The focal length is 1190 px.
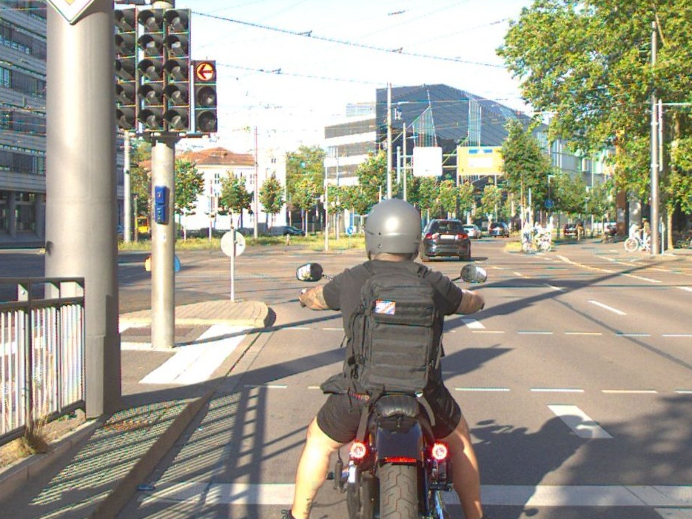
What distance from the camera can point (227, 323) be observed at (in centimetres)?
1717

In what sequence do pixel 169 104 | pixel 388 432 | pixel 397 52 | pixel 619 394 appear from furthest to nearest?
1. pixel 397 52
2. pixel 169 104
3. pixel 619 394
4. pixel 388 432

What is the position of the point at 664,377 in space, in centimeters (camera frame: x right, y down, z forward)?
(324, 115, 1210)

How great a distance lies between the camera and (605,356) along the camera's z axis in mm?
13897

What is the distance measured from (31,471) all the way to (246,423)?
2982 mm

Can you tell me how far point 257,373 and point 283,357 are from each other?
1354 millimetres

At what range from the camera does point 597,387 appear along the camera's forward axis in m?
11.2

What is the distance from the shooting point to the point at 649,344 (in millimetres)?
15456

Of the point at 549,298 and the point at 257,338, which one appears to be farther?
the point at 549,298

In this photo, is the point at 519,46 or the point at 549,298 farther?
the point at 519,46

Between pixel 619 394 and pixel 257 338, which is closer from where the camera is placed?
pixel 619 394

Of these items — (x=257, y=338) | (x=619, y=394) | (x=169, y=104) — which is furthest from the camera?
(x=257, y=338)

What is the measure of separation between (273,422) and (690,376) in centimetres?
498

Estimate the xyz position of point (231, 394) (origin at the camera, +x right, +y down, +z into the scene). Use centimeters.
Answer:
(-101, 113, 1058)

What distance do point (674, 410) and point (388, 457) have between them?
18.7ft

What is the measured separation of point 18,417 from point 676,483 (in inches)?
152

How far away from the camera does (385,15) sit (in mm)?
26282

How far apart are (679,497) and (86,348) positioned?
13.5 feet

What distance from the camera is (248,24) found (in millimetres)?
25247

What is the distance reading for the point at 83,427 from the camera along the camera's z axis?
8.20 metres

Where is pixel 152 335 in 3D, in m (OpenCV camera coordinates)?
(-2.51, 0.94, 15.70)

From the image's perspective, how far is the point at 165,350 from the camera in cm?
1379

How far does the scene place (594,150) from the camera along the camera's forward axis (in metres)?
64.7
